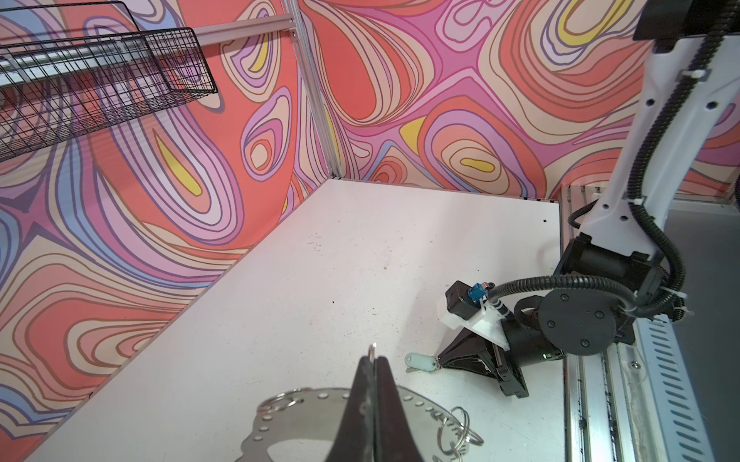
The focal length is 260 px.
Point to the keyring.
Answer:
(305, 416)

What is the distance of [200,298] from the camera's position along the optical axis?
60.4cm

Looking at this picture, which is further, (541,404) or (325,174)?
(325,174)

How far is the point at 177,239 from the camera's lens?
0.589 meters

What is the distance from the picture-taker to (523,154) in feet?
2.207

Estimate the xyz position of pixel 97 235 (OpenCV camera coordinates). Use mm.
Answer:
(-509, 14, 477)

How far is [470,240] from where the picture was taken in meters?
0.592

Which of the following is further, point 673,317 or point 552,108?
point 552,108

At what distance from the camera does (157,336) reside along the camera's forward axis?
1.856 ft

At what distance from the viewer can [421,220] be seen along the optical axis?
675 mm

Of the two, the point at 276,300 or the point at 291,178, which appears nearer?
the point at 276,300

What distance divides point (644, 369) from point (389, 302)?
14.59 inches

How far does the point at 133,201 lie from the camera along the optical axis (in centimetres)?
51.6

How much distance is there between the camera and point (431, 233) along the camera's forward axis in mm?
631

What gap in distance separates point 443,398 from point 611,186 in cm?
31.9

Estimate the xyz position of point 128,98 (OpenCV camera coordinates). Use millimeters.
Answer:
(-457, -226, 484)

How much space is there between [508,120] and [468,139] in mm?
103

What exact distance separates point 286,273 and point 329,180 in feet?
1.395
